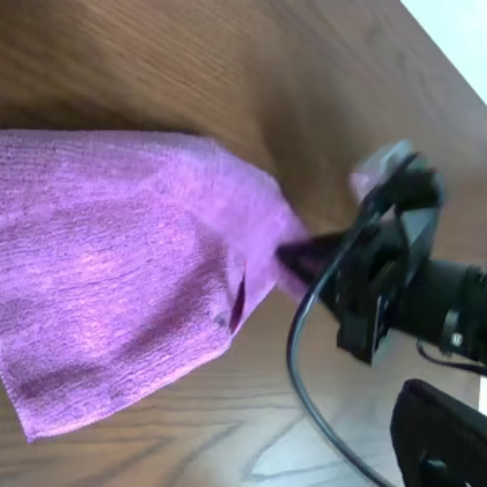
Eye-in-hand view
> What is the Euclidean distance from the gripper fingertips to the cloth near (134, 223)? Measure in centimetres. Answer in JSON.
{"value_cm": 20.8}
